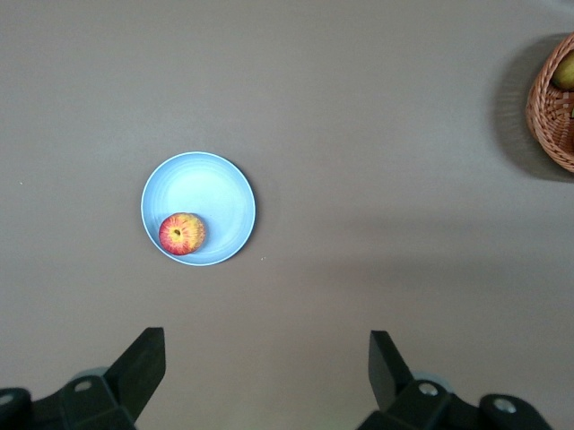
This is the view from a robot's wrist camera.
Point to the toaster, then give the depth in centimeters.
There isn't a toaster in this view.
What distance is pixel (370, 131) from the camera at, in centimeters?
Maybe 61.2cm.
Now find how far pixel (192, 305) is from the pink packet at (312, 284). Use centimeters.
I can't find the pink packet in this picture.
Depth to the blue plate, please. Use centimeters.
Estimated at 62.2cm.
